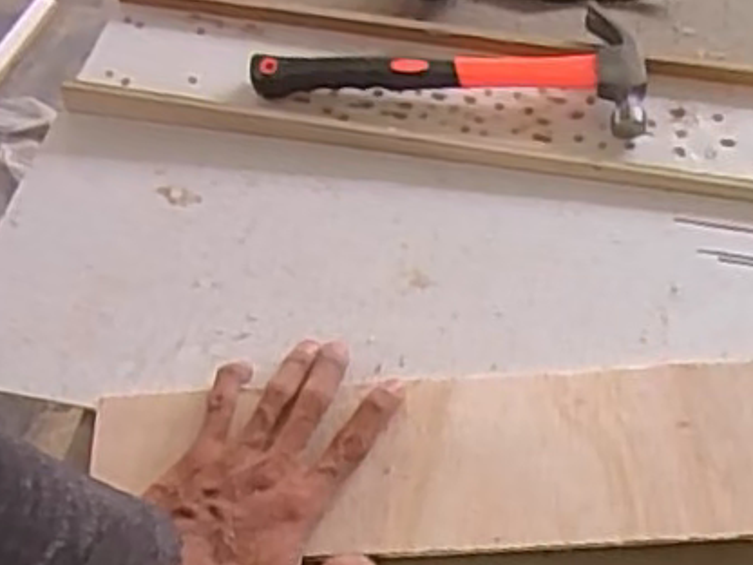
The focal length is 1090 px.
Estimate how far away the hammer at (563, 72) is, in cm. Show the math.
Edge pixels: (250, 57), (646, 102)
Actual span across the view ≈ 27.8 cm
Apparent span = √((646 − 250)² + (102 − 57)²) = 399 px
Depth = focal length × actual span / apparent span = 1090 × 27.8 / 399 = 75.9 cm
